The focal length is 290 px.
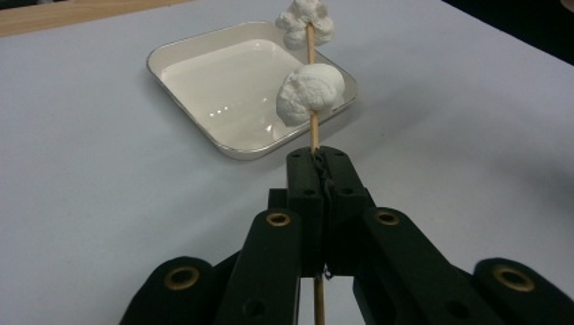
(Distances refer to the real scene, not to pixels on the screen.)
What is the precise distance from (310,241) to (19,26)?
42.1 centimetres

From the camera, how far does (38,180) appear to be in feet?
0.62

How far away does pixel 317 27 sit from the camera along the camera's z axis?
11.5cm

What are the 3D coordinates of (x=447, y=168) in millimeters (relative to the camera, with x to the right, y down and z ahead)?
(137, 5, 249)

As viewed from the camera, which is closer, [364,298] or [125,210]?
[364,298]

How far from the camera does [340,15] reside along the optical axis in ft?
1.31

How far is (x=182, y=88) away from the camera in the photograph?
0.26m

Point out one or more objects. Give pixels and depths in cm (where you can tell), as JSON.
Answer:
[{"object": "thin wooden skewer", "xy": [312, 129]}, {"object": "shallow white square tray", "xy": [224, 81], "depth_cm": 27.5}]

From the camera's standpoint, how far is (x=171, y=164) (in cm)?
21.3

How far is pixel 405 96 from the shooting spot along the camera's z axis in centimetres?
30.5

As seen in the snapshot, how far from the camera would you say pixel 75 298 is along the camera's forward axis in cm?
15.3

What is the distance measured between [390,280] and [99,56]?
0.32 metres

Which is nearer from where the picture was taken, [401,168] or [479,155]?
[401,168]

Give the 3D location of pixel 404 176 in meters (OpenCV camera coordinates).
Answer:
(0.094, 0.011, 0.237)

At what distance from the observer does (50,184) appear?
19.0 centimetres

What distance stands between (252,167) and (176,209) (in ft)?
0.20

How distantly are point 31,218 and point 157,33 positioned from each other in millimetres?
221

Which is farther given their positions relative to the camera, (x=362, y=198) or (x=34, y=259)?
(x=34, y=259)
